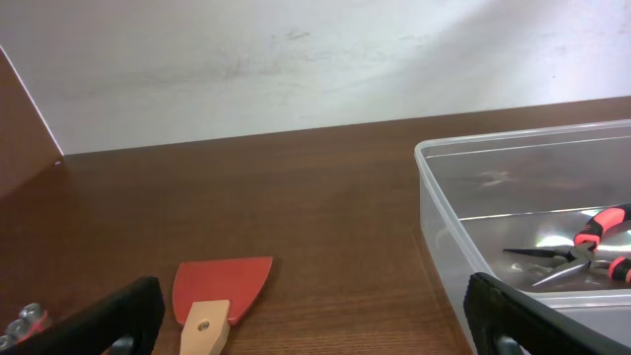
Q: To get my fingers lined up with the pliers near (577,254), which way and how far do I move sideways?
A: I'd say 0.231 m to the right.
Q: Would the gripper still be short of the pliers near (577,254) after advancing 0.068 m in the direction it points?
A: yes
